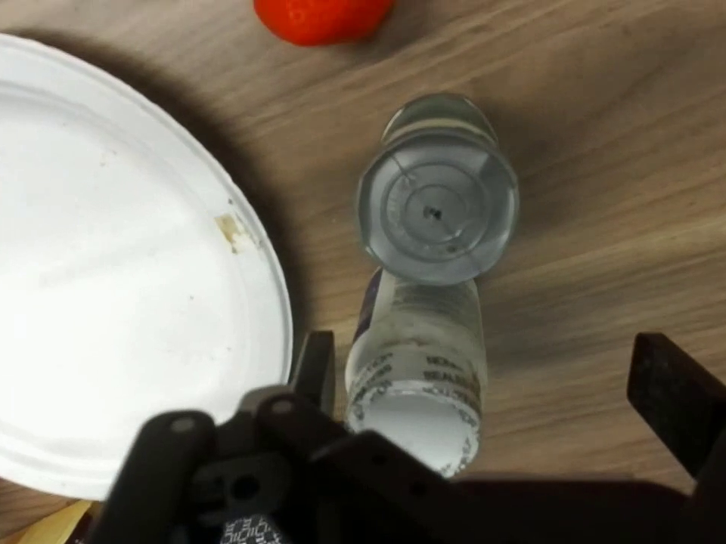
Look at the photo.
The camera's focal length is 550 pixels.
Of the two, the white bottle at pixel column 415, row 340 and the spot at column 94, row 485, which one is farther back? The spot at column 94, row 485.
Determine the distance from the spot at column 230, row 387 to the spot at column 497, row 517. Approx. 19.9 cm.
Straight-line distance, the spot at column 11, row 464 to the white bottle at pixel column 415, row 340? Approx. 23.7 cm.
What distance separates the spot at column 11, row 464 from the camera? Approx. 28.3 cm.
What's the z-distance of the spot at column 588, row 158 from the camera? Approx. 20.1 cm.
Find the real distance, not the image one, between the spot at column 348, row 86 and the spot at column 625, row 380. Approx. 17.0 cm.
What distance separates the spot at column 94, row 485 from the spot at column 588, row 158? Approx. 27.6 cm.
